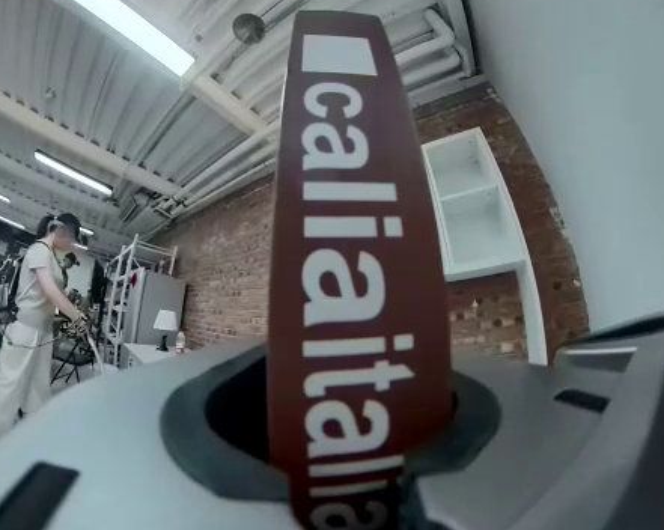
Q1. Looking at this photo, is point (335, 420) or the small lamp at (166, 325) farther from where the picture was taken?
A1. the small lamp at (166, 325)

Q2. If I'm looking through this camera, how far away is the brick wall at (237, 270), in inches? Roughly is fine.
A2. 82 inches

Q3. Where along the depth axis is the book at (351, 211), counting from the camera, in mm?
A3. 69 millimeters

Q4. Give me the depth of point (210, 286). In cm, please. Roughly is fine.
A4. 230 centimeters

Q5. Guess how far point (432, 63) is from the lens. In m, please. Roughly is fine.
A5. 0.99 meters

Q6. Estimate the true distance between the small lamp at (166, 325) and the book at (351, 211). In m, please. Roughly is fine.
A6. 2.34 meters

